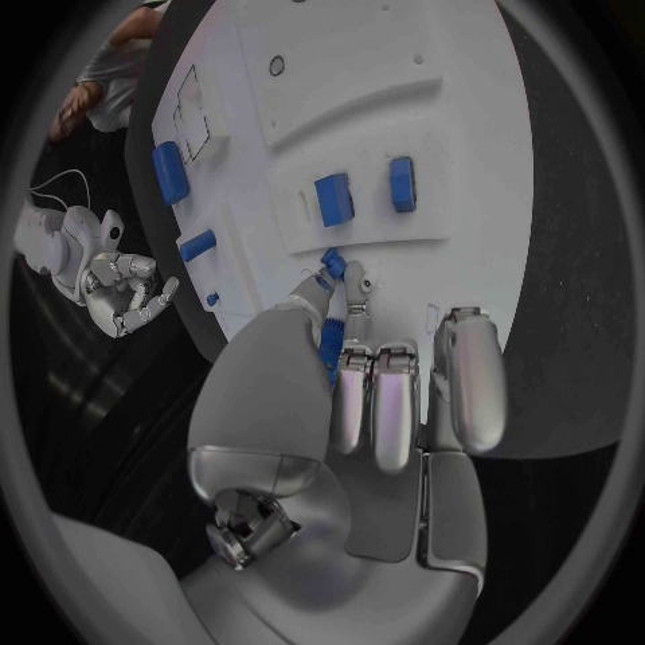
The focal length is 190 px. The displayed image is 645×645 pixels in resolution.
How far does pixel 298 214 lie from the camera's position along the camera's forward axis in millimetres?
118

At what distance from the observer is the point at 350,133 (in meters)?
0.085

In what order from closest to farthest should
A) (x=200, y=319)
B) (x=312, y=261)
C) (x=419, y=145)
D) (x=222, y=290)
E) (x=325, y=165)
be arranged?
1. (x=419, y=145)
2. (x=325, y=165)
3. (x=312, y=261)
4. (x=222, y=290)
5. (x=200, y=319)

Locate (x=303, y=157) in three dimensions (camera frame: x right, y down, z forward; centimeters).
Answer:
(-1.4, -8.6, 9.9)

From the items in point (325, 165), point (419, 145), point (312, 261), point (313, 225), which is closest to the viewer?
point (419, 145)

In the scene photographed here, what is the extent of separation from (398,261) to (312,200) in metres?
0.065

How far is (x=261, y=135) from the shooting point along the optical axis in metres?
0.104

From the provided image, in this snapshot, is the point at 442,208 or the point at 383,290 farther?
the point at 383,290

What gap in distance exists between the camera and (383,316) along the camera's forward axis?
13.6cm

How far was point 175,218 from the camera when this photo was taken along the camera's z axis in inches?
8.16

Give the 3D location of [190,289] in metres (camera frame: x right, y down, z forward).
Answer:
(-0.247, -0.051, 0.282)

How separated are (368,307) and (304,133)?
0.110 metres

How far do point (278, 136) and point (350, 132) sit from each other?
0.154 ft

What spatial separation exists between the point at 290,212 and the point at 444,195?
3.86 inches

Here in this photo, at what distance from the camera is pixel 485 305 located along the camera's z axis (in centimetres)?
9.4

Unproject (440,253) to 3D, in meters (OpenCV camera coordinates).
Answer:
(0.072, -0.035, 0.097)

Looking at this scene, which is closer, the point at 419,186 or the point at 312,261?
the point at 419,186

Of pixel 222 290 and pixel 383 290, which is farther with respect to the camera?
pixel 222 290

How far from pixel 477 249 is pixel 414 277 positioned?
0.146 feet

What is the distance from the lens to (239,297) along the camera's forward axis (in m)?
0.185

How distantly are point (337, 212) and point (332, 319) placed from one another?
0.266 ft

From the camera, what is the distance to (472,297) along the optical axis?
0.320ft

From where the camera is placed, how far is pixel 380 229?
0.099 m
